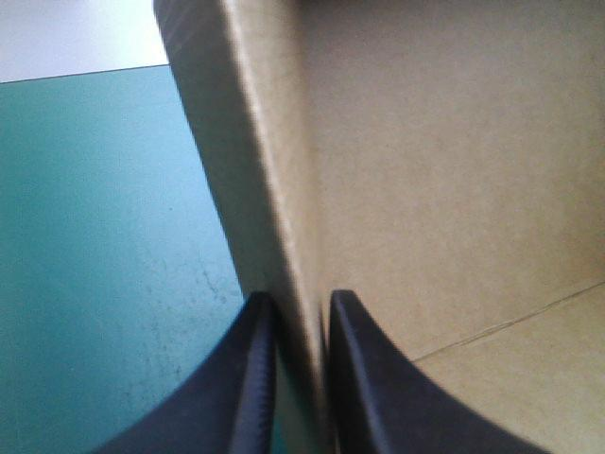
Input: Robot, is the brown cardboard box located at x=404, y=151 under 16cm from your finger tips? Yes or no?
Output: Yes.
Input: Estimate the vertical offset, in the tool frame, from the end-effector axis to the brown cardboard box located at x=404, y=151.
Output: 2.4cm up.
